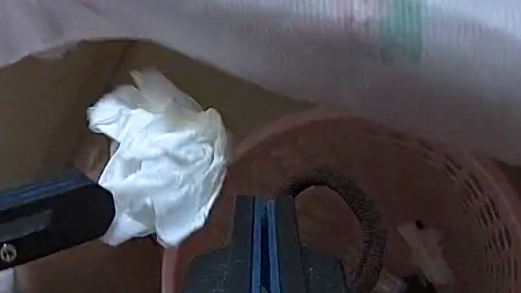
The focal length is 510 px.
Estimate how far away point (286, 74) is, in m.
0.137
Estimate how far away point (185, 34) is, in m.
0.155
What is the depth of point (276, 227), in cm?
10.7
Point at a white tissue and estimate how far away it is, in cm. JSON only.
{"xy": [163, 176], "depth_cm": 15.0}
